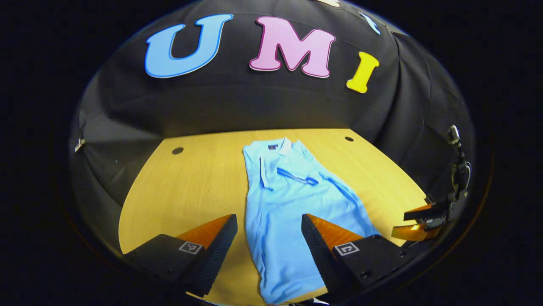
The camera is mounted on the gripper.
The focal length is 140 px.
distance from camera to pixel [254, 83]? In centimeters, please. 43.4 cm.
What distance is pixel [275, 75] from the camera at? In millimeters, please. 425 mm.
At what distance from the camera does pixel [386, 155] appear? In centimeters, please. 74.9 cm.
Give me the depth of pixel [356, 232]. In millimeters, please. 225 mm.
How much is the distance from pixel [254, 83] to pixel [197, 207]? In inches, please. 18.9 in.
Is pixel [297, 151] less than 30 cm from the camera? No.
